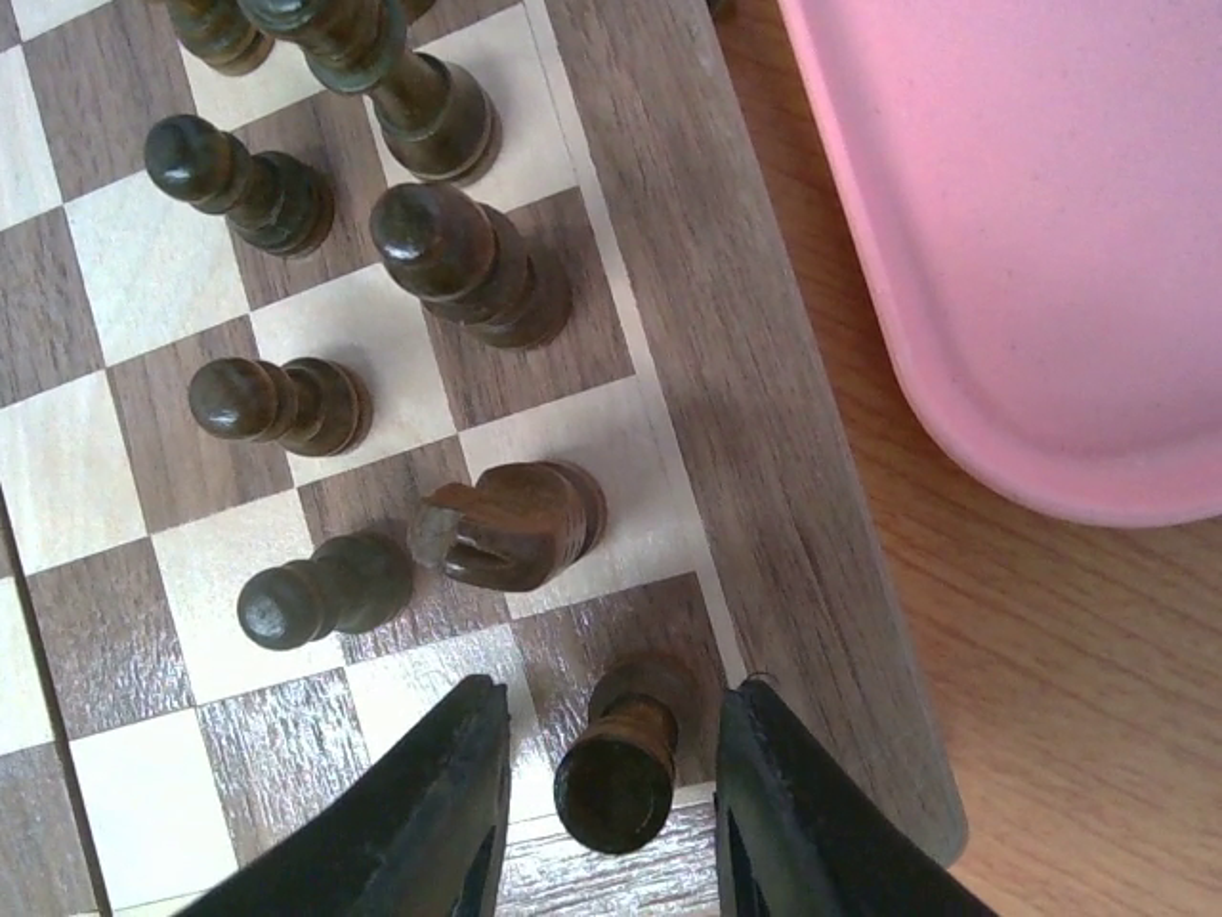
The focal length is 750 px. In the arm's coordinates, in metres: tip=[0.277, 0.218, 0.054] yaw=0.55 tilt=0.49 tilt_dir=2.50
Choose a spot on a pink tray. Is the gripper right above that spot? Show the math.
Pink tray: at (1024, 148)
Going straight down, the gripper lands at: (620, 722)
Gap right in the image ≈ 0.059 m
Gap up in the image ≈ 0.086 m
Image right, in the arm's axes = (cos(yaw), sin(yaw)) = (cos(0.55), sin(0.55)) = (0.853, 0.523)
Image up, in the arm's axes = (-sin(yaw), cos(yaw)) = (-0.523, 0.853)
Move = gap right · image right + gap up · image up = 0.059 · (0.853, 0.523) + 0.086 · (-0.523, 0.853) = (0.005, 0.104) m
Goal = tip + move = (0.277, 0.218) + (0.005, 0.104) = (0.282, 0.322) m
Length of the move = √(0.005² + 0.104²) = 0.104 m
Lined up (within 0.02 m)? 0.104 ≥ 0.02, so no
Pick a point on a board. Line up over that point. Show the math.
Board: at (167, 746)
Going straight down, the gripper lands at: (620, 722)
Gap right in the image ≈ -0.084 m
Gap up in the image ≈ -0.017 m
Image right, in the arm's axes = (cos(yaw), sin(yaw)) = (cos(0.55), sin(0.55)) = (0.853, 0.523)
Image up, in the arm's axes = (-sin(yaw), cos(yaw)) = (-0.523, 0.853)
Move = gap right · image right + gap up · image up = -0.084 · (0.853, 0.523) + (-0.017) · (-0.523, 0.853) = (-0.063, -0.058) m
Goal = tip + move = (0.277, 0.218) + (-0.063, -0.058) = (0.214, 0.160) m
Length of the move = √((-0.063)² + (-0.058)²) = 0.086 m
Lined up already (within 0.02 m)? 0.086 ≥ 0.02, so no
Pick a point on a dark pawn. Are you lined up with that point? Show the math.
Dark pawn: at (273, 199)
Going straight down, the gripper lands at: (620, 722)
Gap right in the image ≈ -0.054 m
Gap up in the image ≈ 0.072 m
Image right, in the arm's axes = (cos(yaw), sin(yaw)) = (cos(0.55), sin(0.55)) = (0.853, 0.523)
Image up, in the arm's axes = (-sin(yaw), cos(yaw)) = (-0.523, 0.853)
Move = gap right · image right + gap up · image up = -0.054 · (0.853, 0.523) + 0.072 · (-0.523, 0.853) = (-0.084, 0.033) m
Goal = tip + move = (0.277, 0.218) + (-0.084, 0.033) = (0.193, 0.251) m
Length of the move = √((-0.084)² + 0.033²) = 0.090 m
Lined up (within 0.02 m)? 0.090 ≥ 0.02, so no
